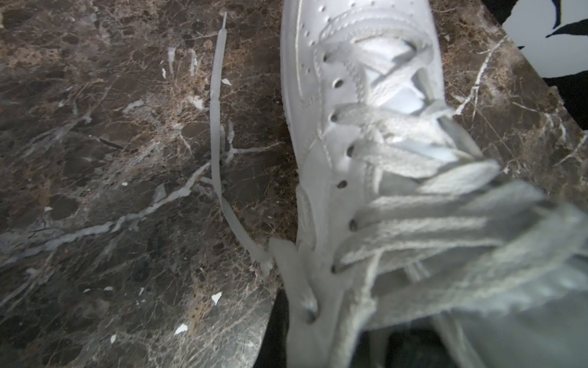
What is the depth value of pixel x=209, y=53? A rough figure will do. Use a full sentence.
Seen from the camera, pixel x=209, y=53 lies at a depth of 19 centimetres.
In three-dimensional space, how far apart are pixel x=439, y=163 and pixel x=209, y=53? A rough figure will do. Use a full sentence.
Taking depth into account, pixel x=439, y=163 and pixel x=209, y=53 are 20 centimetres apart.
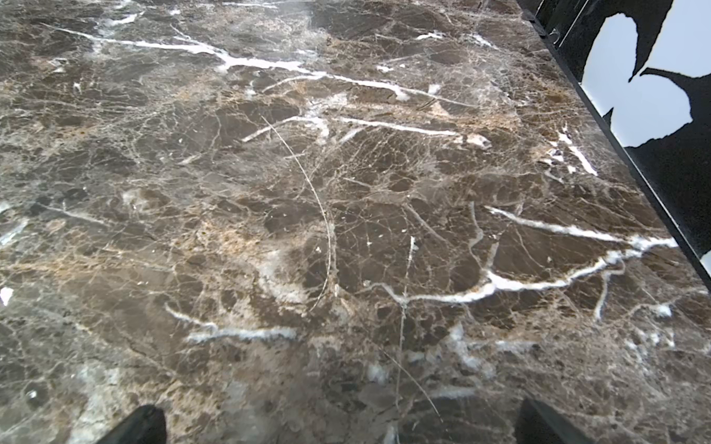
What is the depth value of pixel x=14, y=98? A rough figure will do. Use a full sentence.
Seen from the camera, pixel x=14, y=98 lies at a depth of 21 centimetres.
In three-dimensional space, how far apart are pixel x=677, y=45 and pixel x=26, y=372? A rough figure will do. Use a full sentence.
Taking depth into account, pixel x=677, y=45 and pixel x=26, y=372 are 47 centimetres apart.
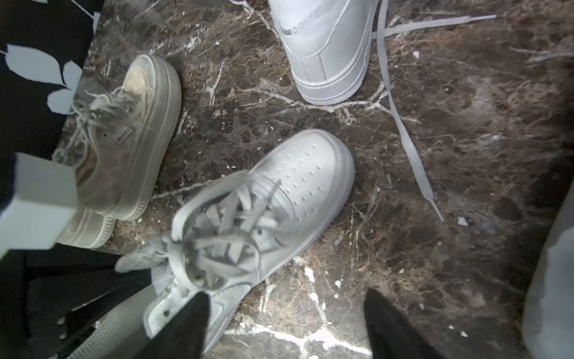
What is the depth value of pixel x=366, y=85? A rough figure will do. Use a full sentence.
Seen from the camera, pixel x=366, y=85 lies at a depth of 22 centimetres.
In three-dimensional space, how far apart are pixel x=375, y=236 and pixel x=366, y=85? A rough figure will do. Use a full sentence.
Taking depth into account, pixel x=375, y=236 and pixel x=366, y=85 are 15 centimetres apart.
